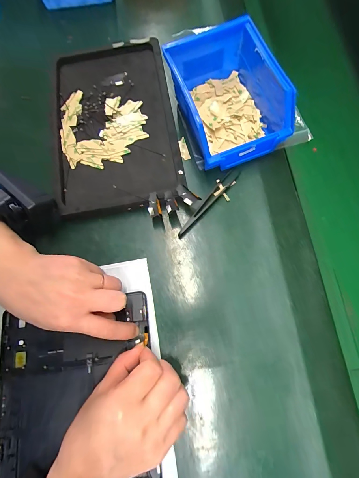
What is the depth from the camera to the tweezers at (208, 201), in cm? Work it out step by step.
Opposite edges: (231, 170), (181, 239)
Physical span across the line of sight ≈ 10.2 cm
Span in pixels = √((231 − 181)² + (239 − 170)²) = 85 px
Focal length ≈ 260 px
Depth = focal length × physical span ÷ span in pixels = 260 × 10.2 ÷ 85 = 31.2 cm
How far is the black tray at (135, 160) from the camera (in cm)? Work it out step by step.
Opposite edges: (119, 42), (119, 207)
Physical span across the line of sight ≈ 21.5 cm
Span in pixels = 207 − 42 = 165 px
Depth = focal length × physical span ÷ span in pixels = 260 × 21.5 ÷ 165 = 33.9 cm
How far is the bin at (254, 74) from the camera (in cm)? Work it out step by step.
Opposite edges: (211, 29), (258, 158)
Physical span across the line of sight ≈ 16.5 cm
Span in pixels = √((258 − 211)² + (158 − 29)²) = 137 px
Depth = focal length × physical span ÷ span in pixels = 260 × 16.5 ÷ 137 = 31.3 cm
